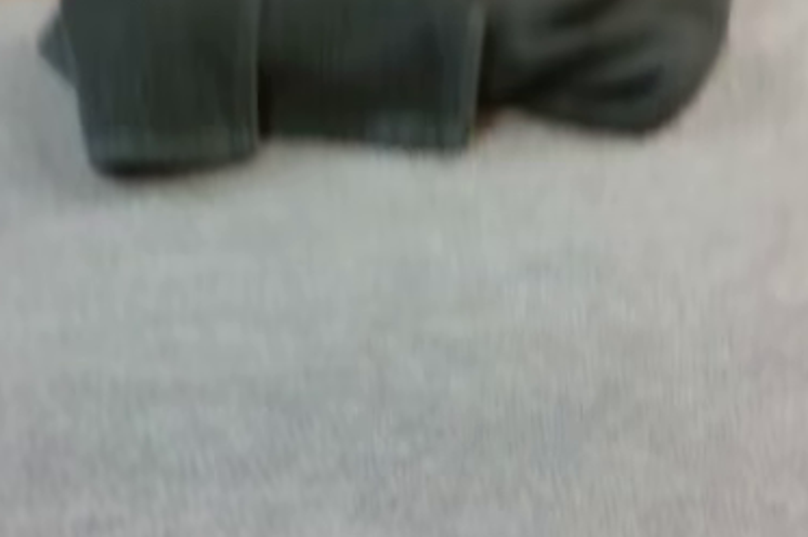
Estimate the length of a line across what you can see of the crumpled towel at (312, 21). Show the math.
True size ≈ 28.0 cm
Edge pixels: (55, 21), (726, 21)
Size in pixels = 726 - 55 = 671 px
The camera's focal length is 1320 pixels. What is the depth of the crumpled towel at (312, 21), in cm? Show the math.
Depth = focal length · true size / size in pixels = 1320 · 28.0 / 671 = 55.1 cm
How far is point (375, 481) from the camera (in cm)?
41.5
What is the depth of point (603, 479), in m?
0.402
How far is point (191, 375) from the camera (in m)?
0.463
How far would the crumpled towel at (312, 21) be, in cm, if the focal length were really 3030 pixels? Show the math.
Depth = focal length · true size / size in pixels = 3030 · 28.0 / 671 = 126.4 cm
